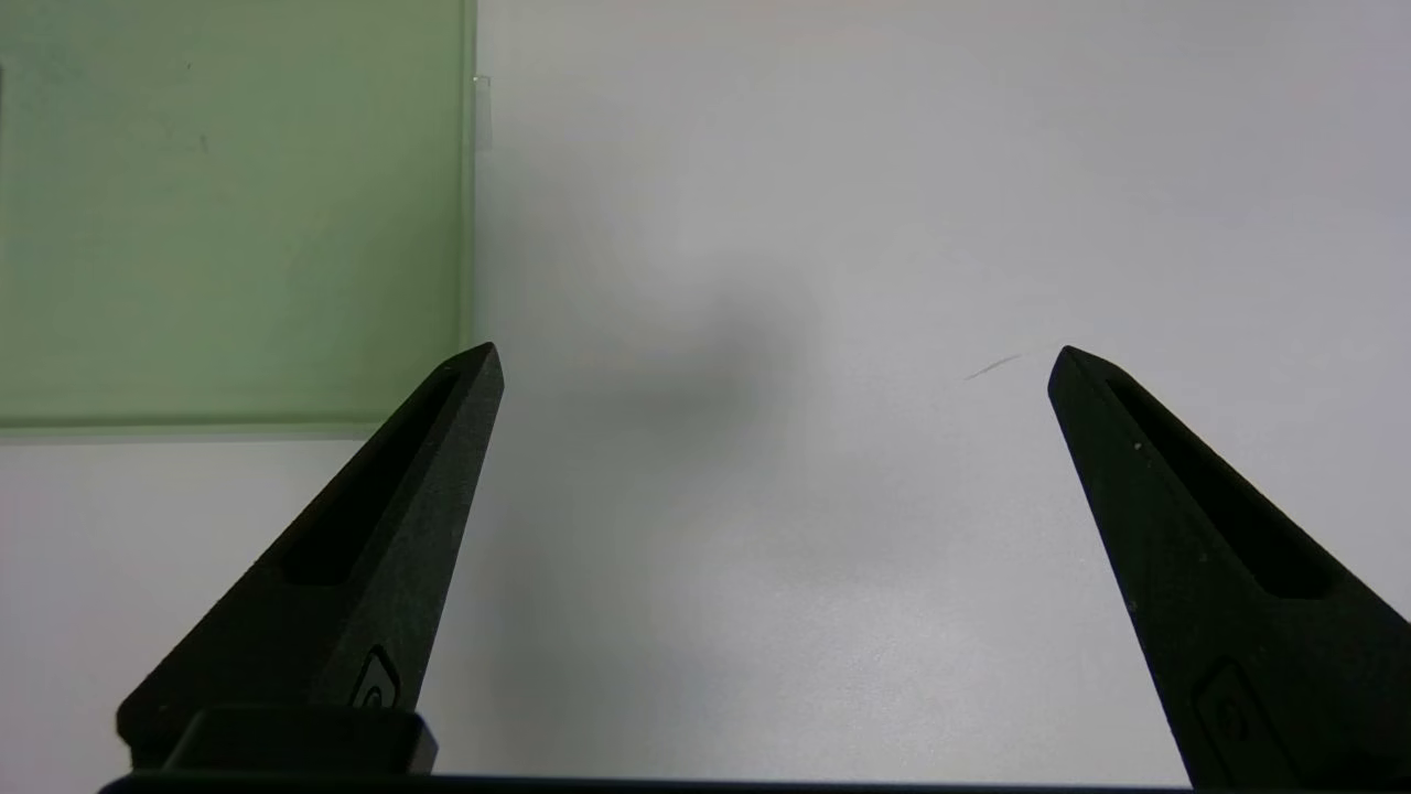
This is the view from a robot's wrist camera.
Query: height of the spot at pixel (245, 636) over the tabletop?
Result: 8.0 inches
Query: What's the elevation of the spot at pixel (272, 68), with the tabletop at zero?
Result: 0.0 inches
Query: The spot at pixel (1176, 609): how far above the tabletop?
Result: 7.3 inches
